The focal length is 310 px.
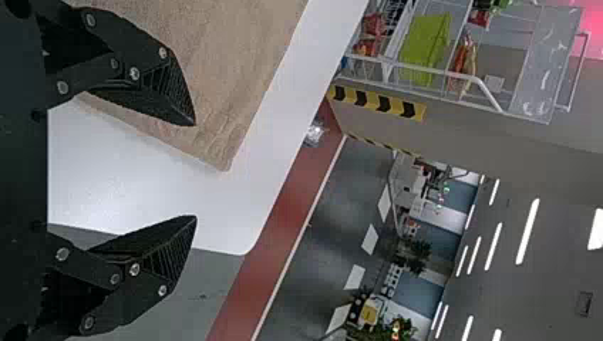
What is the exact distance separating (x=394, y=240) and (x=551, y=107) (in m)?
10.257

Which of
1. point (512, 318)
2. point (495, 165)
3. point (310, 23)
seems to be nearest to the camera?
point (310, 23)

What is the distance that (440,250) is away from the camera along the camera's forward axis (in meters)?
13.031

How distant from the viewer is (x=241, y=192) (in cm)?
49.8

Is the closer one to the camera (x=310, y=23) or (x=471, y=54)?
(x=310, y=23)

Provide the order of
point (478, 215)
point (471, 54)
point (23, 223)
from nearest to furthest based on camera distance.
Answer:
1. point (23, 223)
2. point (471, 54)
3. point (478, 215)

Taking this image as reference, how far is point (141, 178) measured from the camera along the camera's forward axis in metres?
0.326

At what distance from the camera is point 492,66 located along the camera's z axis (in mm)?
2208

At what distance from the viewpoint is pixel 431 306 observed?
41.441ft

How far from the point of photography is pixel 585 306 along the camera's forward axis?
121.10 inches

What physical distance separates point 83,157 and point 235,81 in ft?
0.622

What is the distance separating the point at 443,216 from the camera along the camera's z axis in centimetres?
1266.3

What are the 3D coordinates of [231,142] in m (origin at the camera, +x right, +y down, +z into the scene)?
(-0.100, -0.035, 0.413)

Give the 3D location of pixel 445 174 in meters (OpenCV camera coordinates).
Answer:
(4.940, 0.170, 10.891)

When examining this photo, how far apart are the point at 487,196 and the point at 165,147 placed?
12.257 m

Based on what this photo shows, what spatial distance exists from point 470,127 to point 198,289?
2.071 meters

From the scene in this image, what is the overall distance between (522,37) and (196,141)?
254.7cm

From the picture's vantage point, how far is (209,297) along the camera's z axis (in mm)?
1995

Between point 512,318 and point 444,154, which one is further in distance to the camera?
point 512,318

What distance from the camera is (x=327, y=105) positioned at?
272.9 cm

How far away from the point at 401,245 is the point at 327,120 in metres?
11.882

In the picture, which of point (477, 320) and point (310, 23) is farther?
point (477, 320)

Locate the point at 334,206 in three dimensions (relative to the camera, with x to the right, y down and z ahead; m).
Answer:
(0.363, 0.474, 3.914)
